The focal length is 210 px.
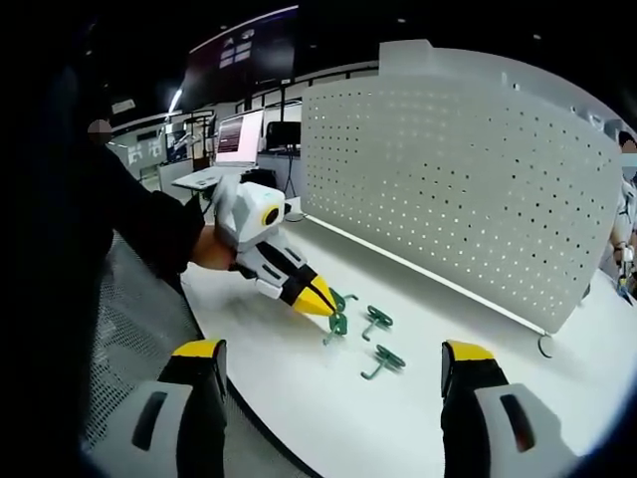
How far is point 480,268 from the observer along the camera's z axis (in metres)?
0.296

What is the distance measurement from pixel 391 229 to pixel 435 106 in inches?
10.00

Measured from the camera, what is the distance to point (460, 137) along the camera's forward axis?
0.252m

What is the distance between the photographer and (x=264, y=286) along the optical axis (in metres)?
0.222

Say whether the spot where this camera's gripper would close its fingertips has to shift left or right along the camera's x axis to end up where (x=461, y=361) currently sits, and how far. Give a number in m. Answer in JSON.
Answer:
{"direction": "right", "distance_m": 0.049}

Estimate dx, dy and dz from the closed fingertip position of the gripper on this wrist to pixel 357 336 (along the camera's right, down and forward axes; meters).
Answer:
(0.027, 0.068, 0.134)

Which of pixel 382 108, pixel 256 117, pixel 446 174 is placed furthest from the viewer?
pixel 256 117

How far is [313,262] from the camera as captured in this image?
1.346 feet

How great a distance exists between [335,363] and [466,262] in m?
0.273

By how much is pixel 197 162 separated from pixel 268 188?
4.484 m

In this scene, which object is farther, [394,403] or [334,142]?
[334,142]

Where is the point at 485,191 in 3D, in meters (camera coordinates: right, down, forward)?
(0.242, -0.081, 0.254)

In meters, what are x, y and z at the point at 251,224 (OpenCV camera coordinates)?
(-0.083, -0.020, 0.212)

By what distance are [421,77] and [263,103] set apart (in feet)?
19.950

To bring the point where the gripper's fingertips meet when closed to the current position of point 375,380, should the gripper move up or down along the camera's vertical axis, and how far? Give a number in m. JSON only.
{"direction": "down", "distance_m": 0.103}

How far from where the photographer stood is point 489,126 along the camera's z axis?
8.24 inches

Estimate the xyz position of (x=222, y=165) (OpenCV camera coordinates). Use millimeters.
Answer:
(-486, -354, 822)

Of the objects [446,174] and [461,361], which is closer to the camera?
[461,361]

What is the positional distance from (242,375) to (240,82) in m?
0.844

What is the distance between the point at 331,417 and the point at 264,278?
0.557ft

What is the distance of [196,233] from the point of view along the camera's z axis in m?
0.247

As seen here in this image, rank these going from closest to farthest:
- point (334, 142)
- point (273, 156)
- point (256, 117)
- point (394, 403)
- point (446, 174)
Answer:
point (394, 403) < point (446, 174) < point (334, 142) < point (256, 117) < point (273, 156)

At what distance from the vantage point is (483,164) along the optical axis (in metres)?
0.241

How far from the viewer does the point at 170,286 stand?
0.285 meters

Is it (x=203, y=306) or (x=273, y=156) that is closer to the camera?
(x=203, y=306)

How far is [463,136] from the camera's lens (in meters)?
0.248

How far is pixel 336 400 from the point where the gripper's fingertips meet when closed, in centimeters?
12.4
